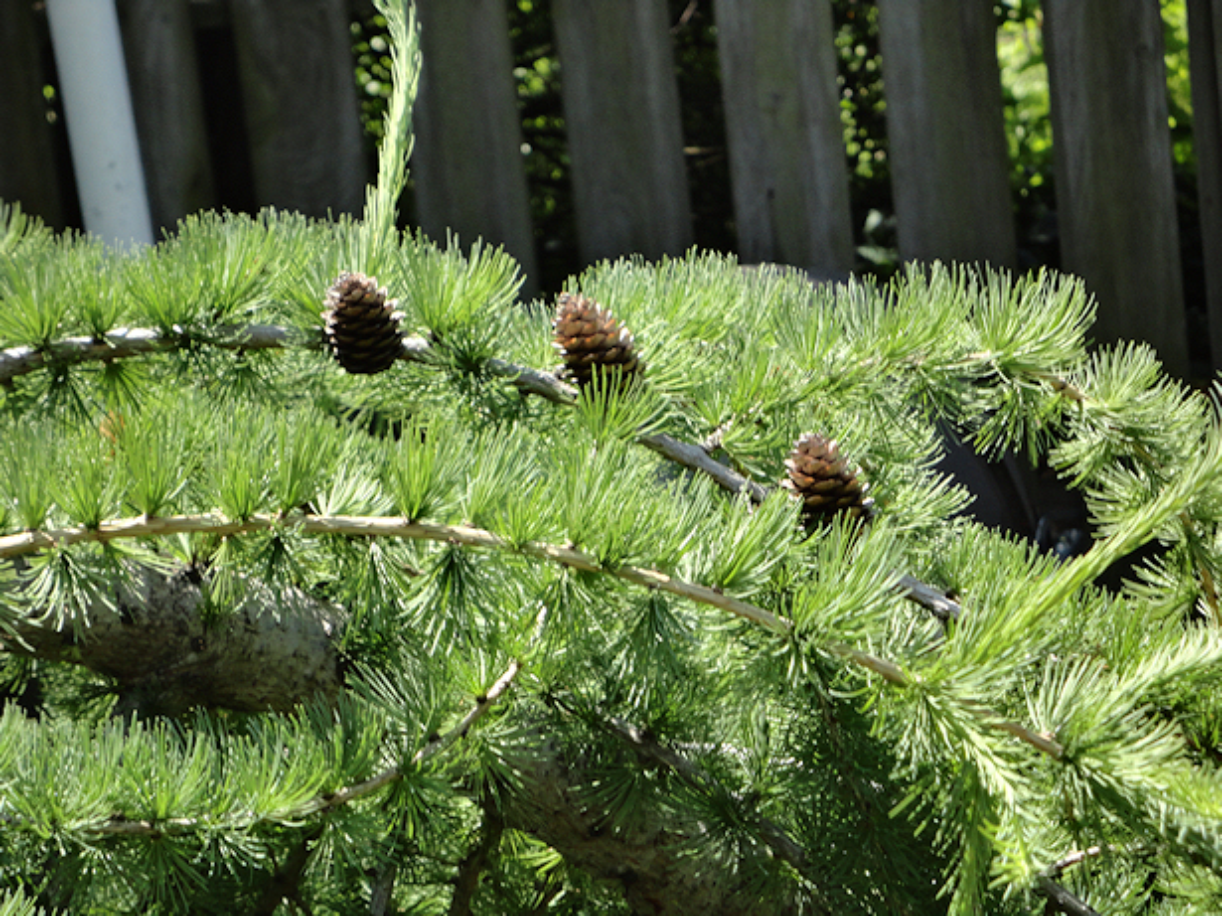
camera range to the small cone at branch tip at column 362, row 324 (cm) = 51.7
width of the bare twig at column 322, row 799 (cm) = 0.3
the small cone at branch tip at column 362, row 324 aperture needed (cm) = 2.2
